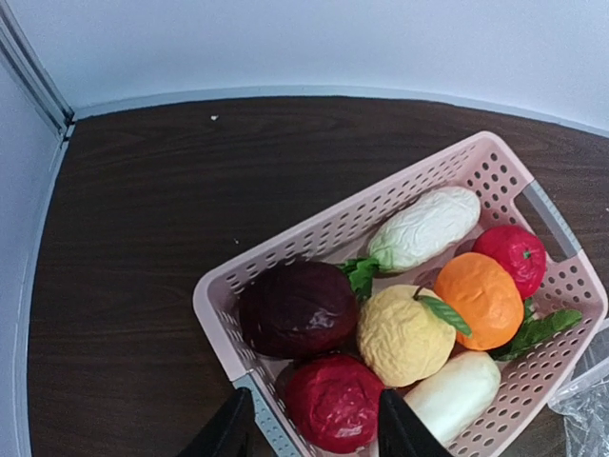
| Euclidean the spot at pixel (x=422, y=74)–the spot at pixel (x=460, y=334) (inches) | 12.9 |
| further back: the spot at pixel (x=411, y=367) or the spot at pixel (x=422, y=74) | spot at pixel (x=422, y=74) |
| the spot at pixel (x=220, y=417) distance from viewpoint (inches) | 2.9 |
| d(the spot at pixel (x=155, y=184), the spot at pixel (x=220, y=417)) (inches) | 11.3 |
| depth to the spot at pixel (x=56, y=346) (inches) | 9.1 |
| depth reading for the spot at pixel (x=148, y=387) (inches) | 9.1 |
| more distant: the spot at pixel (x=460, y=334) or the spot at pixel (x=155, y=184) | spot at pixel (x=155, y=184) |
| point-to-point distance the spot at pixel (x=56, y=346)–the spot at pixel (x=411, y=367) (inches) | 12.5 |
